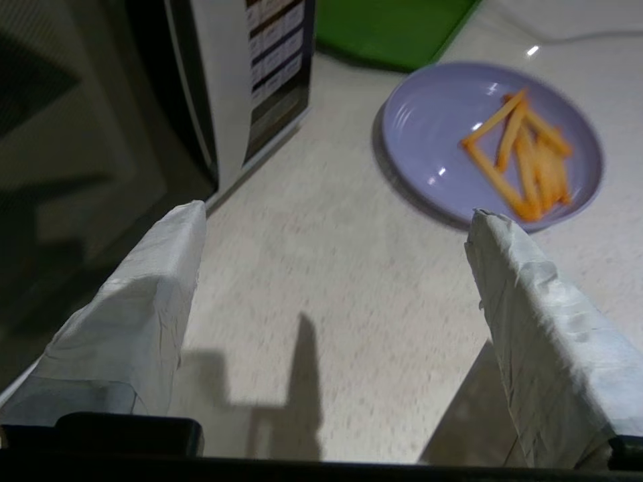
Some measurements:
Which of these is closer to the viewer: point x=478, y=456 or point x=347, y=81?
Point x=478, y=456.
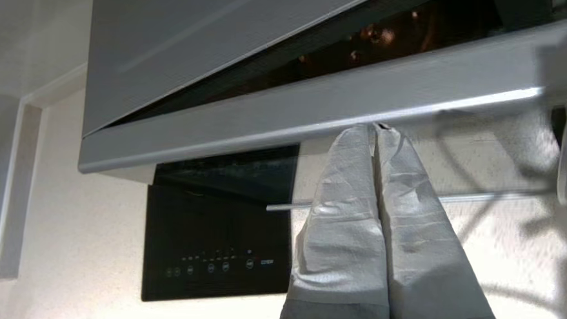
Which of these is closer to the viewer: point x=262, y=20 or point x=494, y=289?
Point x=262, y=20.
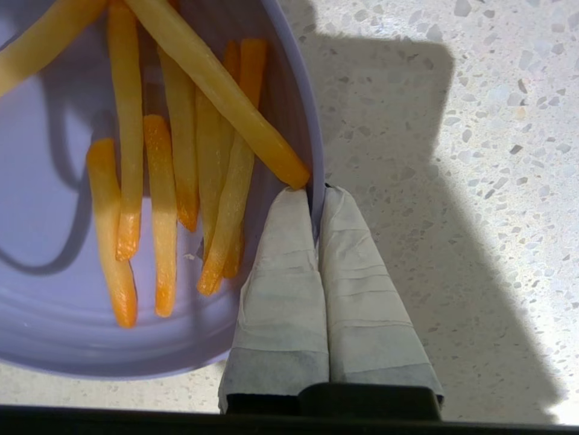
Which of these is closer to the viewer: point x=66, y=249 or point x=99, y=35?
Point x=99, y=35.
